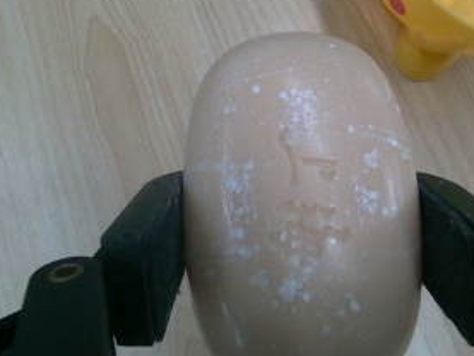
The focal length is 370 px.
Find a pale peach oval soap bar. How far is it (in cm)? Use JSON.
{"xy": [302, 209], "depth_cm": 7.4}
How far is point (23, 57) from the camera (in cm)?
19.7
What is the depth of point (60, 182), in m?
0.183
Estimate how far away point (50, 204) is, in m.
0.181
